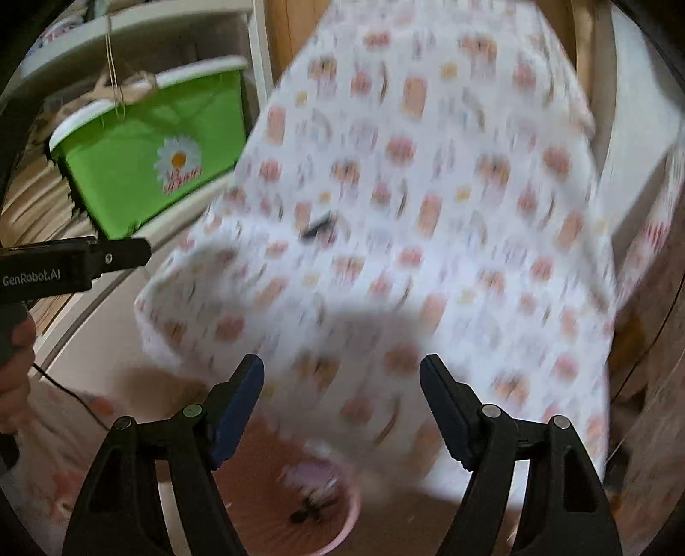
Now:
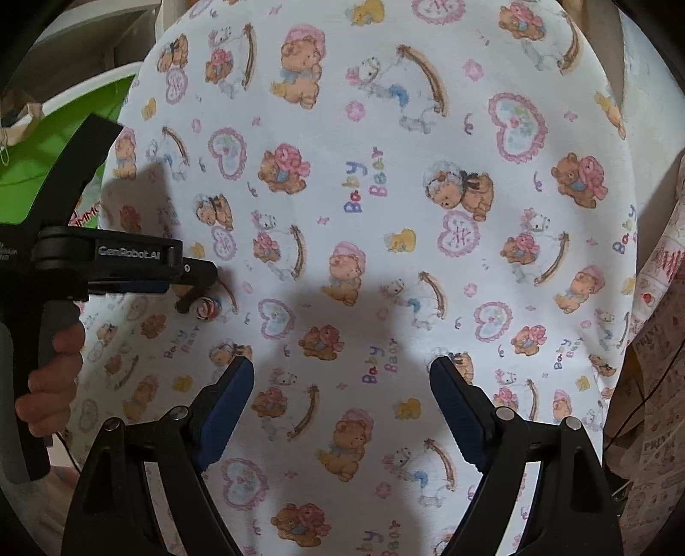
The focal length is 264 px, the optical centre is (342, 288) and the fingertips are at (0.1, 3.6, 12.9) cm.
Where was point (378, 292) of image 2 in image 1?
[448, 226]
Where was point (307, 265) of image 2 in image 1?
[406, 207]
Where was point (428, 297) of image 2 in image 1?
[477, 231]
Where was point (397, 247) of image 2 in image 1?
[460, 198]
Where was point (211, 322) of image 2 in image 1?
[328, 246]
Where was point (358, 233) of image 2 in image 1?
[439, 188]
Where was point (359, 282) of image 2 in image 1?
[436, 219]
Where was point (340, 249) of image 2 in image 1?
[427, 198]
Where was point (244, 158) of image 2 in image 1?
[375, 140]
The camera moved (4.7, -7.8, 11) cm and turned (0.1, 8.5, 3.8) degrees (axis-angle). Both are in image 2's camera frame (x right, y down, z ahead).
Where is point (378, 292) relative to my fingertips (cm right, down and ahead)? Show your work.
Same point in image 1: (448, 226)
Lens distortion: too large to triangulate
Depth by eye ≈ 17.5 cm
Right of the camera = (x - centre x) × depth / focal length = (378 - 342) × 17.5 / 264 = 2.4 cm
Down from the camera = (y - centre y) × depth / focal length = (292 - 288) × 17.5 / 264 = 0.3 cm
Offset = (right, down, depth) - fingertips = (2.4, 0.3, 17.5) - (0.1, 3.6, 12.9) = (2.3, -3.3, 4.6) cm
Between the fingers? no
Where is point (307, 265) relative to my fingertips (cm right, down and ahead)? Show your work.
Same point in image 1: (406, 207)
Lens distortion: too large to triangulate
Depth by eye ≈ 17.3 cm
Right of the camera = (x - centre x) × depth / focal length = (307 - 342) × 17.3 / 264 = -2.3 cm
Down from the camera = (y - centre y) × depth / focal length = (265 - 288) × 17.3 / 264 = -1.5 cm
Offset = (right, down, depth) - fingertips = (-2.3, -1.5, 17.3) - (0.1, 3.6, 12.9) = (-2.4, -5.1, 4.4) cm
Between the fingers? no
